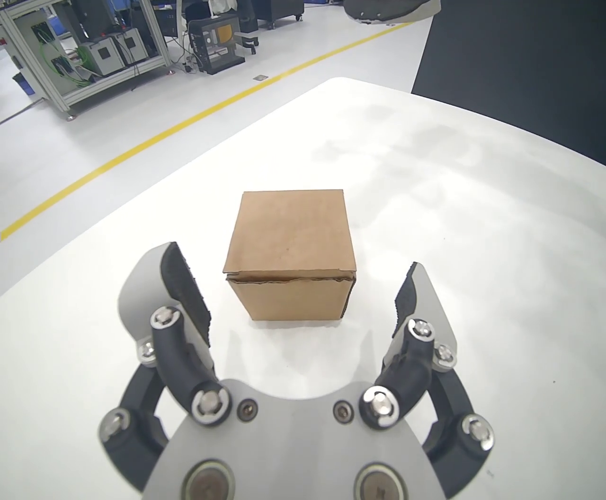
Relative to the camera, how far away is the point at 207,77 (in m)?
2.288

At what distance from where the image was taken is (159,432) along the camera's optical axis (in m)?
0.067

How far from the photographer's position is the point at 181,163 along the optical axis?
57.82 inches

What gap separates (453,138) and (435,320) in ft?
1.293

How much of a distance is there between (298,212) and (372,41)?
13.020 ft

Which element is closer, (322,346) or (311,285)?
(311,285)

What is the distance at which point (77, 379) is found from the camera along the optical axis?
0.607 ft

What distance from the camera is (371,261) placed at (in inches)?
9.40

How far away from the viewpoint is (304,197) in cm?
17.2

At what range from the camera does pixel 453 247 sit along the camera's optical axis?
242 millimetres

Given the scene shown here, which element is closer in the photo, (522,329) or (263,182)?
(522,329)

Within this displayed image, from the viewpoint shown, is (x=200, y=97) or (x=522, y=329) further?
(x=200, y=97)

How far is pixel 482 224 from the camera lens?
25.7 centimetres

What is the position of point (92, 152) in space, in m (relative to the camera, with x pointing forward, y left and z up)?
(1.615, 1.543, 0.766)

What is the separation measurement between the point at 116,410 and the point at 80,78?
10.385ft

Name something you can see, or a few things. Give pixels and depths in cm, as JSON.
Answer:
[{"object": "carton", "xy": [291, 253], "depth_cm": 14.3}]

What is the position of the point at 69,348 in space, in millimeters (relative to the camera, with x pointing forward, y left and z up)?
(201, 216, -91)

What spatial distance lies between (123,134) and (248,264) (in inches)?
90.39
